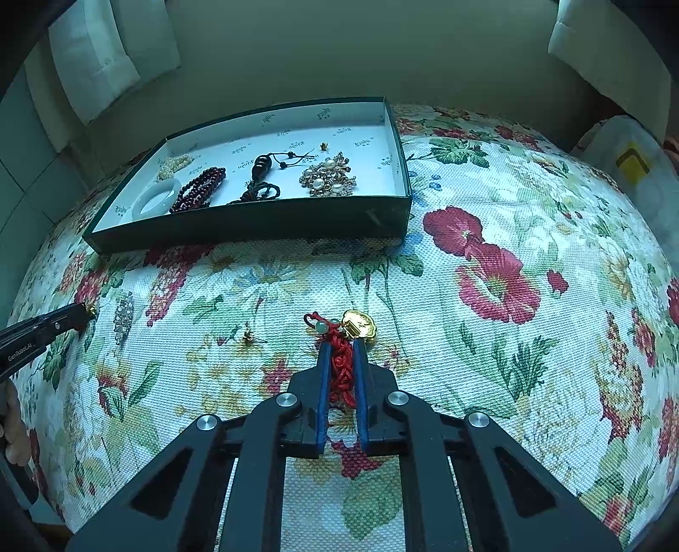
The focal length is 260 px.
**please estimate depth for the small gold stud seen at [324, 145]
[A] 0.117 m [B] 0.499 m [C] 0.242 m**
[C]

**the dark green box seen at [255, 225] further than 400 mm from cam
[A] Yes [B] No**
[B]

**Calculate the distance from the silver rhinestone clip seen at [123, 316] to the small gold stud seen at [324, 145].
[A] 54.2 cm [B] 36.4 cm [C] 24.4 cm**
[C]

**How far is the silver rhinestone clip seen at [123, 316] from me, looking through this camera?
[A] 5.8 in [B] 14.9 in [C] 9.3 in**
[A]

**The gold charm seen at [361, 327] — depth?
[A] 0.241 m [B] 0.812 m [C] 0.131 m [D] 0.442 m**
[C]

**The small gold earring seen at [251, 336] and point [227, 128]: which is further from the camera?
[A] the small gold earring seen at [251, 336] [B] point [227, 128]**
[B]

